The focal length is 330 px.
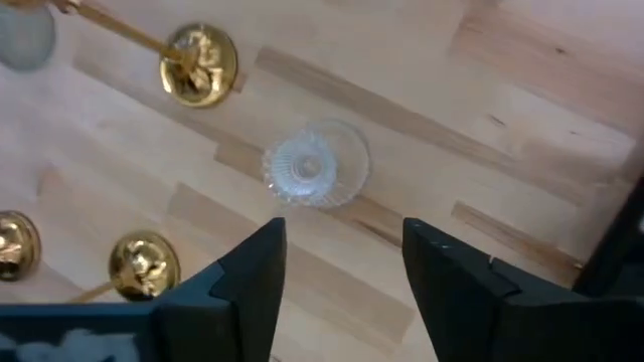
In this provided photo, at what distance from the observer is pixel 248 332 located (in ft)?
0.209

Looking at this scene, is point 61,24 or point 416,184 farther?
point 61,24

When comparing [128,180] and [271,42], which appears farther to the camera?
[128,180]

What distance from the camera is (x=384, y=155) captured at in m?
0.239

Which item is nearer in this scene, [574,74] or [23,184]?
[574,74]

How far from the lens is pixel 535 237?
0.731 feet

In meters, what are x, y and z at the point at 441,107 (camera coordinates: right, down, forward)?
(0.085, -0.050, 0.230)

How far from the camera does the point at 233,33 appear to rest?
25.5cm

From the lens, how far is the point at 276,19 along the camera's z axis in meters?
0.248

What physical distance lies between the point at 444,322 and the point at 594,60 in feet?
0.740

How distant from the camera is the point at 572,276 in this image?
21.9cm

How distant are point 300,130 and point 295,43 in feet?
0.214

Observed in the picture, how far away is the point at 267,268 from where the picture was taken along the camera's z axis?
0.076m

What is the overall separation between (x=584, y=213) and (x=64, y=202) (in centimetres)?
41.5

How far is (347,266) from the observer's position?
0.818 ft

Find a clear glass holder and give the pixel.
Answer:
[315, 164]

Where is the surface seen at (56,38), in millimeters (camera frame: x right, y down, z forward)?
(-232, -123, 285)
